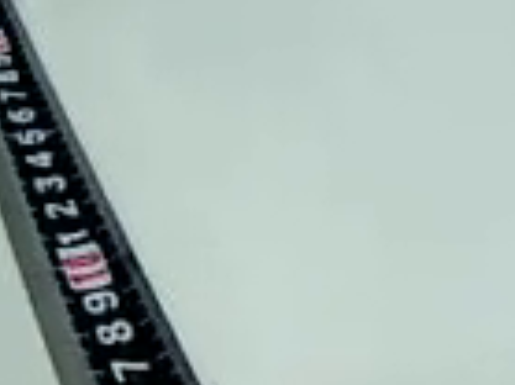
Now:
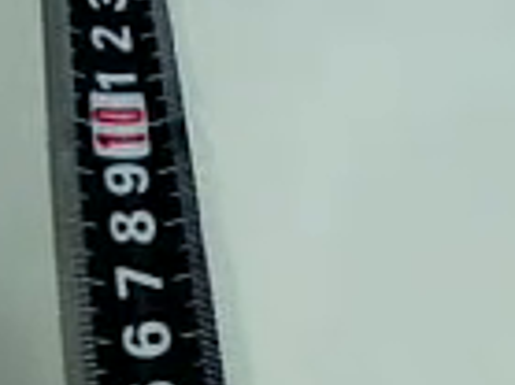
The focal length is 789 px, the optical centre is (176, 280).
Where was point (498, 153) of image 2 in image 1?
[367, 223]
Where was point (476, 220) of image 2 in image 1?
[364, 272]
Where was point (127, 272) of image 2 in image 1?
[119, 363]
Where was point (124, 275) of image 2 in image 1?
[117, 366]
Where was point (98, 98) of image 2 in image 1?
[63, 251]
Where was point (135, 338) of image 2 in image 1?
out of view
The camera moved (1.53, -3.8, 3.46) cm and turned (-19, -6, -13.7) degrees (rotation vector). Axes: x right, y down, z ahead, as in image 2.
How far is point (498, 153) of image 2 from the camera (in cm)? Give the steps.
Same point in image 1: (367, 223)
Lens distortion: too large to triangulate
Depth by eye ~ 14.6 cm
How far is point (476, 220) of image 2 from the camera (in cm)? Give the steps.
Same point in image 1: (364, 272)
Lens distortion: too large to triangulate
Depth by eye ~ 14.2 cm
